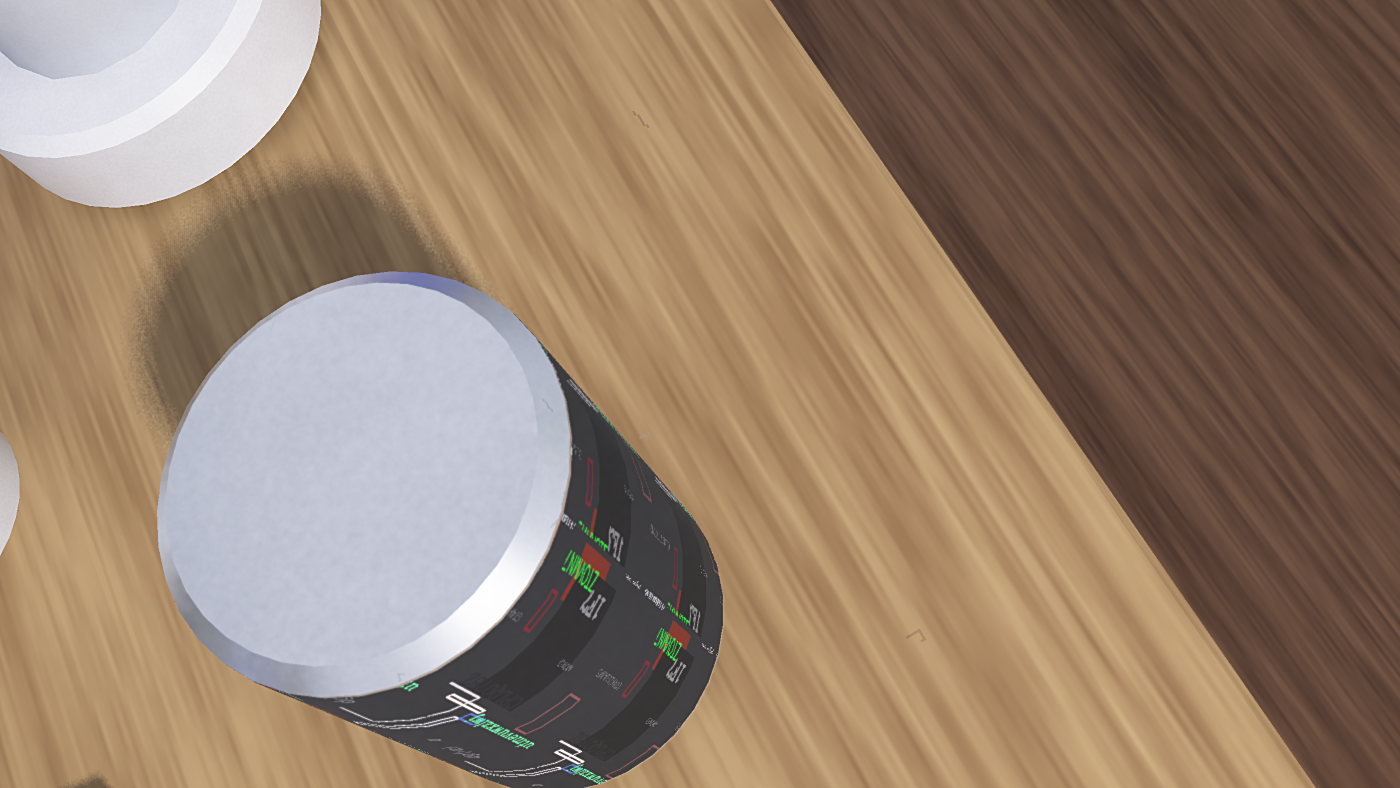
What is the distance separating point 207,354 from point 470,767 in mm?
150

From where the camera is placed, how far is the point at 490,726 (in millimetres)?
291

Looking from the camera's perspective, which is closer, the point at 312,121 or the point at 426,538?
the point at 426,538

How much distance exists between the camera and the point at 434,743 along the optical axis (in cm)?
29.8

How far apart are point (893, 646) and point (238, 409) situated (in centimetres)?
14.6

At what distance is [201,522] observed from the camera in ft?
0.897

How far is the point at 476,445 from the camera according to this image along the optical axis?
0.265 metres

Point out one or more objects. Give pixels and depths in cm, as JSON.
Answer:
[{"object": "can", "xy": [437, 537], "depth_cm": 26.1}]

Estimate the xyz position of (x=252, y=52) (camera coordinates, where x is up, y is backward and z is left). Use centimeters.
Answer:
(8.7, -42.0, 11.3)

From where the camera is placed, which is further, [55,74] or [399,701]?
[55,74]

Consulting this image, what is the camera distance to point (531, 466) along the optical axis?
262 millimetres

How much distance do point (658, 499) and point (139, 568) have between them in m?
0.155

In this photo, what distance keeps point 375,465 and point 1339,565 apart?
31.24 inches

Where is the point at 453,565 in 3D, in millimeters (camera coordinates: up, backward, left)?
(-27, -259, 38)

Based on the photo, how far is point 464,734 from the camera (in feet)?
0.958

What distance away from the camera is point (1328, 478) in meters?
0.959

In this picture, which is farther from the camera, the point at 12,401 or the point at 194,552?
the point at 12,401

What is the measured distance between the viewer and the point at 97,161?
0.418 meters
